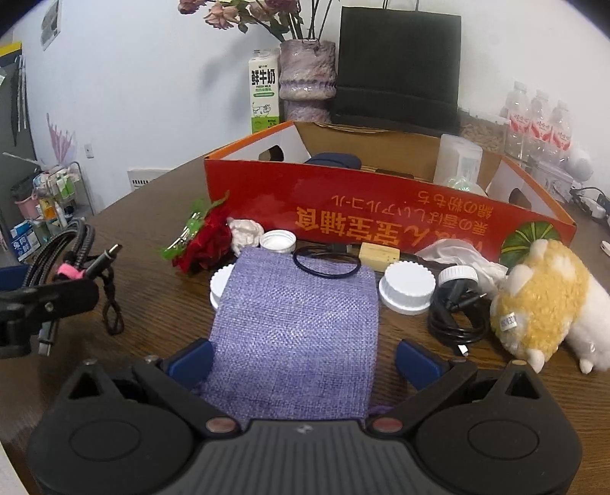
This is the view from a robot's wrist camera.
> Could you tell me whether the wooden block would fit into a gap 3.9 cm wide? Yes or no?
Yes.
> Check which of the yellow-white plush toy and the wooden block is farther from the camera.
The wooden block.
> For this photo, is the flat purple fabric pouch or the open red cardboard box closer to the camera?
The flat purple fabric pouch.
